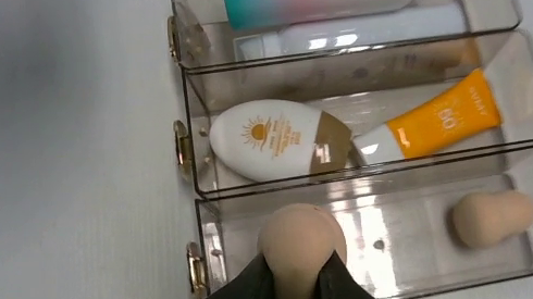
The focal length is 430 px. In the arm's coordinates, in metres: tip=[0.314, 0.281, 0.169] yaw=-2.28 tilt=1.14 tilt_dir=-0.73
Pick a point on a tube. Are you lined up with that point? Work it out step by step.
Tube: at (463, 111)
Spot straight below the gripper: (299, 255)
Error right in the image ≈ 0.117 m
Error up in the image ≈ 0.123 m
Image right, in the arm's axes = (cos(yaw), sin(yaw)) = (cos(-2.28), sin(-2.28)) = (-0.651, -0.759)
Image up, in the arm's axes = (-sin(yaw), cos(yaw)) = (0.759, -0.651)
Move = error right × image right + error up × image up = 0.117 × (-0.651, -0.759) + 0.123 × (0.759, -0.651) = (0.017, -0.169) m
Target = tip + move = (0.314, 0.281) + (0.017, -0.169) = (0.331, 0.112) m
Length of the move = √(0.017² + (-0.169)²) = 0.170 m
Lined up (within 0.02 m)? 0.170 ≥ 0.02, so no
